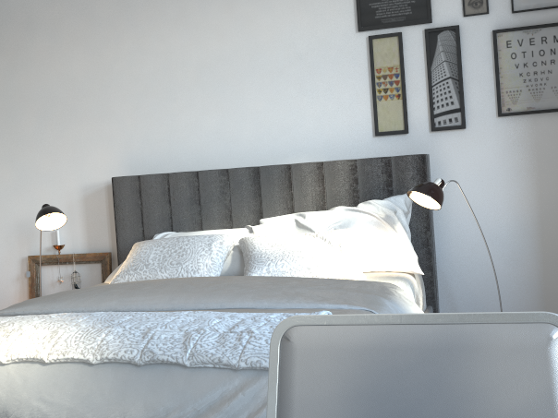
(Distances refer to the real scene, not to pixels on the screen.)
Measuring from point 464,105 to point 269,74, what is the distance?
101cm

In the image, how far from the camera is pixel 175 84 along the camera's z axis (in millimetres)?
4422

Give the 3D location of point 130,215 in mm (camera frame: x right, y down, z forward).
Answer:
(-794, 34, 4366)

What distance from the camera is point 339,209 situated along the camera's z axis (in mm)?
3911

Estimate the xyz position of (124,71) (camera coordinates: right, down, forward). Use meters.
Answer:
(-0.86, -0.76, 4.50)

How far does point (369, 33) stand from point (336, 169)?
71 centimetres

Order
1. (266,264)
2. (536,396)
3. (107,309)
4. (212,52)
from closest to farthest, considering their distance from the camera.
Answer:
(536,396)
(107,309)
(266,264)
(212,52)

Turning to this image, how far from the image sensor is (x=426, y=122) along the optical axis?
4058 millimetres

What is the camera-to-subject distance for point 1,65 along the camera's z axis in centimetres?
473

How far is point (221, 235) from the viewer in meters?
3.71

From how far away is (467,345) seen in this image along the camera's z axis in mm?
1109

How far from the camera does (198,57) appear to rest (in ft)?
14.4

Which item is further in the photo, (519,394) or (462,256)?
(462,256)

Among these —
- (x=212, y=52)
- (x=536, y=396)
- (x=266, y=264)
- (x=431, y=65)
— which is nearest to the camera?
(x=536, y=396)

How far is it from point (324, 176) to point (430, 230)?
57cm

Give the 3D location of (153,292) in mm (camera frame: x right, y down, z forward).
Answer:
(-461, 309, 3008)

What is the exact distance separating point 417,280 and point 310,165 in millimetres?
803

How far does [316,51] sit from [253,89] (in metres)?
0.39

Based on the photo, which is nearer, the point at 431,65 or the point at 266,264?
the point at 266,264

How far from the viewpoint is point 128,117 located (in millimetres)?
4513

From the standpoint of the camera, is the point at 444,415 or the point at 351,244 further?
the point at 351,244

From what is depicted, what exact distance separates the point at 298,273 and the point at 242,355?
136cm

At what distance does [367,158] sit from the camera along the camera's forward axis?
3986mm
